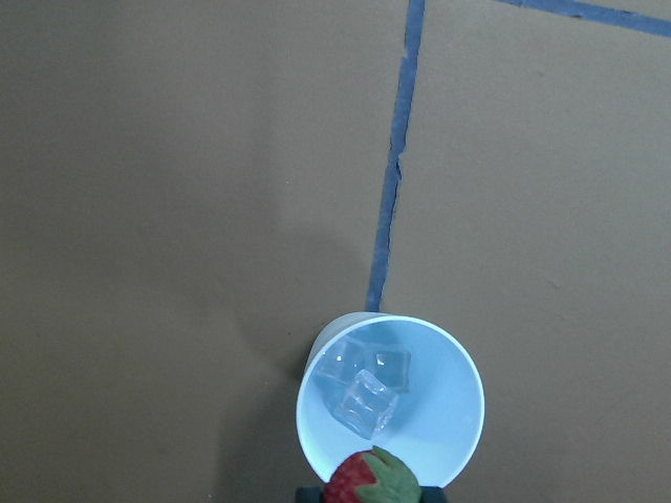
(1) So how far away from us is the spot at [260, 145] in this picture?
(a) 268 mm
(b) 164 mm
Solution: (a)
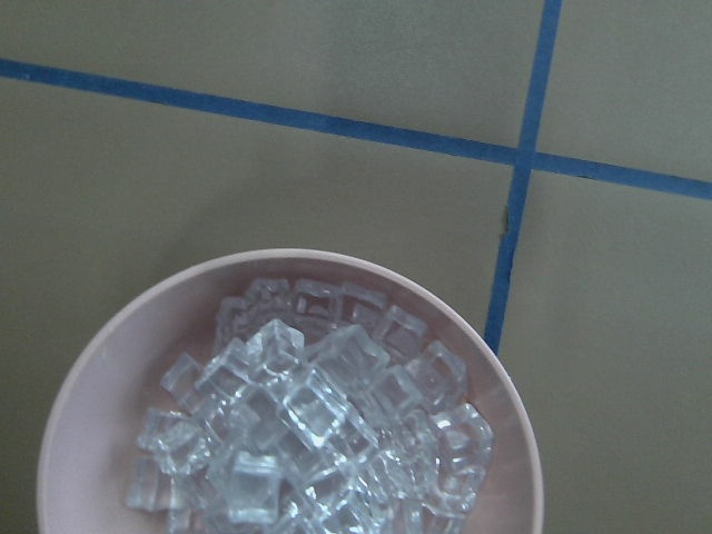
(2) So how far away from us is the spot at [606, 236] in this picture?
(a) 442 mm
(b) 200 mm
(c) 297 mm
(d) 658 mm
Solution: (c)
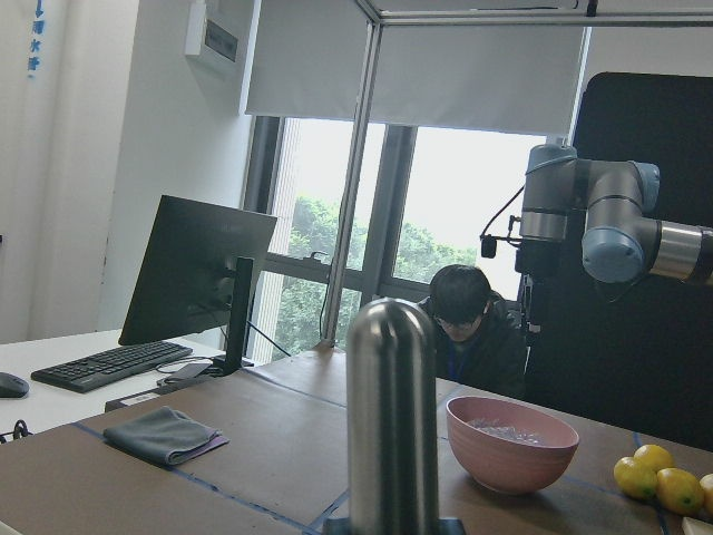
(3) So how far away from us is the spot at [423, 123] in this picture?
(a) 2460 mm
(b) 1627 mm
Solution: (a)
